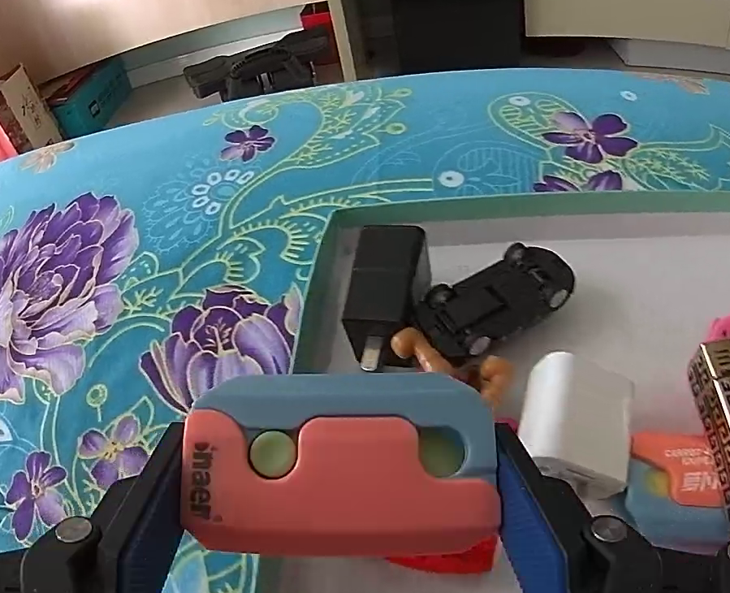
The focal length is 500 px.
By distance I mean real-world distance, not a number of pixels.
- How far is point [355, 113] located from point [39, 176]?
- 32.4 cm
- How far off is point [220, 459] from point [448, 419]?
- 5.0 cm
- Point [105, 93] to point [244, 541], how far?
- 177.6 cm
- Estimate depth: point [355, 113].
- 35.6 cm
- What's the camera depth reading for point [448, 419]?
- 10.5 cm
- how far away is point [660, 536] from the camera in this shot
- 14.1 cm
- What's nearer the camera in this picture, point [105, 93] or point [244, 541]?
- point [244, 541]
